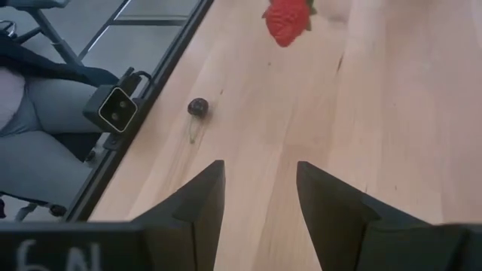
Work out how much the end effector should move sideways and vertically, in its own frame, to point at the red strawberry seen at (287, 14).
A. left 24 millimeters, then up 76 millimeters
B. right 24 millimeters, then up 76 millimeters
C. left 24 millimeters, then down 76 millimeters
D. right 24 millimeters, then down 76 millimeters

B.

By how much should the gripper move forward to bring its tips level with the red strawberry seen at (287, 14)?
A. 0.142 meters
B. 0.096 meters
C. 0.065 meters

B.

